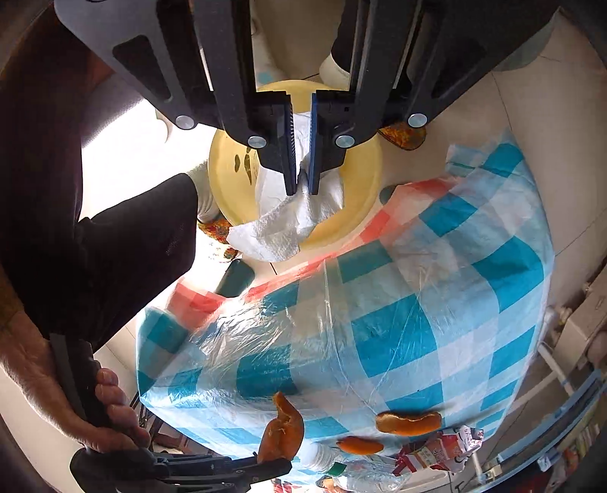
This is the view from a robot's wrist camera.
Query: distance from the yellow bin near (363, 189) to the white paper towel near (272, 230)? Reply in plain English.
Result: A string stretched from the yellow bin near (363, 189) to the white paper towel near (272, 230) would measure 19.0 centimetres.
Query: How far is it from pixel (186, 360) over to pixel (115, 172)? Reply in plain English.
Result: The 3D distance between pixel (186, 360) and pixel (115, 172) comes to 66.4 centimetres.
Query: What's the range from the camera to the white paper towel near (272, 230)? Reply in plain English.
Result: The depth of the white paper towel near (272, 230) is 13.8 centimetres.
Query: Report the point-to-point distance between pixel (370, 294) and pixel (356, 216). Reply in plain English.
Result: As the crow flies, pixel (370, 294) to pixel (356, 216) is 12.5 centimetres.
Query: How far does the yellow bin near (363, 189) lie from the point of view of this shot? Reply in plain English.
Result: Relative to the camera, the yellow bin near (363, 189) sits at a depth of 29.0 centimetres.
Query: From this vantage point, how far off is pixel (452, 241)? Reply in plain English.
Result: Seen from the camera, pixel (452, 241) lies at a depth of 19.1 centimetres.
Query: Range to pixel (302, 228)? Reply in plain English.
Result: The depth of pixel (302, 228) is 14.1 centimetres.
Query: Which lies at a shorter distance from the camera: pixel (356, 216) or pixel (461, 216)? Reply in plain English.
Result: Looking at pixel (356, 216) and pixel (461, 216), what sits nearer the lens is pixel (461, 216).
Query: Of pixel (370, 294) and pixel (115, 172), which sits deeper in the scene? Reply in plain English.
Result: Of the pair pixel (370, 294) and pixel (115, 172), the one farther out is pixel (115, 172).
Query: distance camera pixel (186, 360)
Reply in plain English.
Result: Relative to the camera, pixel (186, 360) sits at a depth of 24.8 centimetres.
